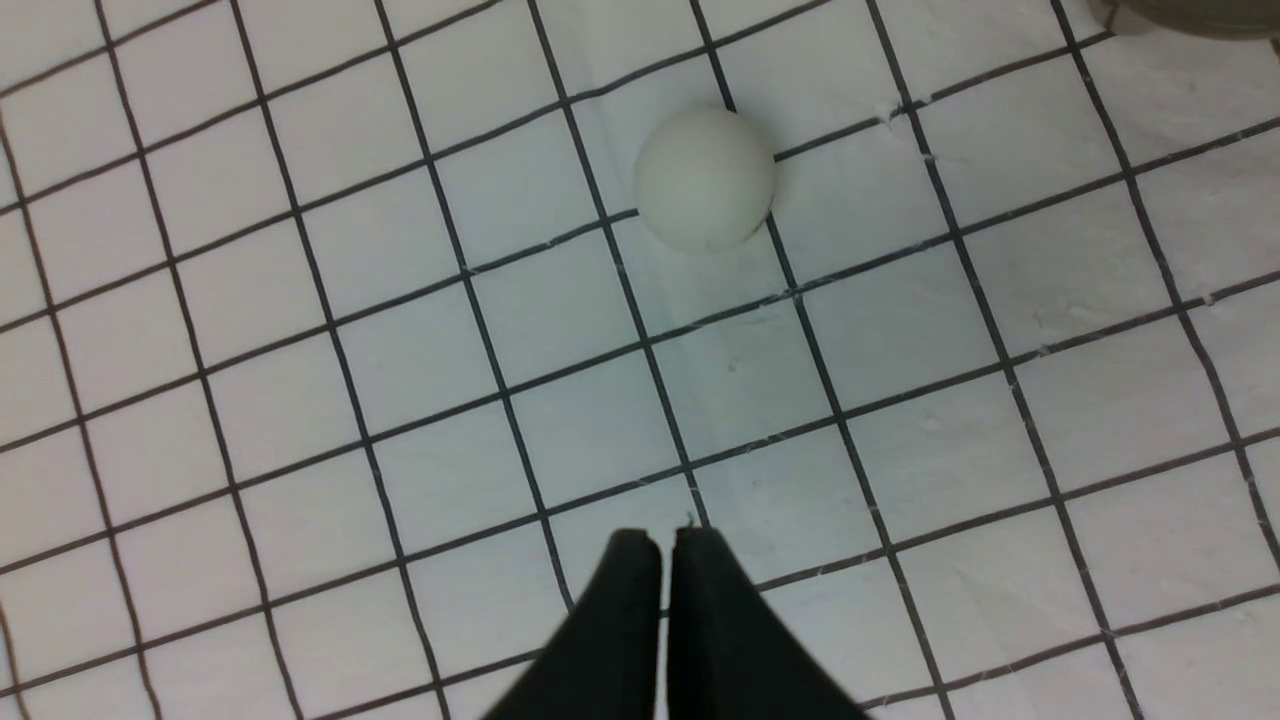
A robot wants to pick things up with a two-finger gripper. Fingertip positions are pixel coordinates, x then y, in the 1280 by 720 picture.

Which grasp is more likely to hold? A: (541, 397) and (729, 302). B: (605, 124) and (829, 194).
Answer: B

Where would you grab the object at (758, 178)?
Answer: [[610, 232], [807, 145]]

